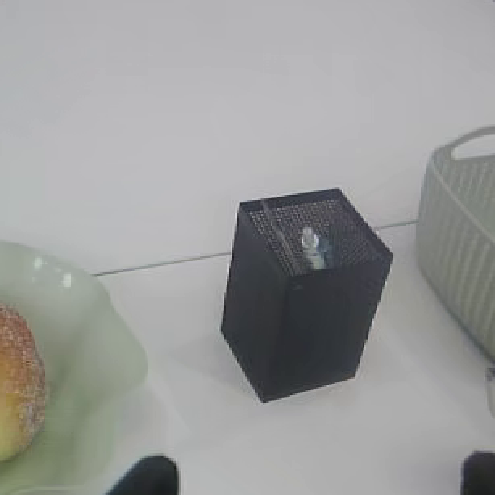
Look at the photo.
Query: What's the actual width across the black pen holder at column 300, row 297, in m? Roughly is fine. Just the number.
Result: 0.10
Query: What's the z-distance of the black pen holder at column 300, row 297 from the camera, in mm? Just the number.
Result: 448
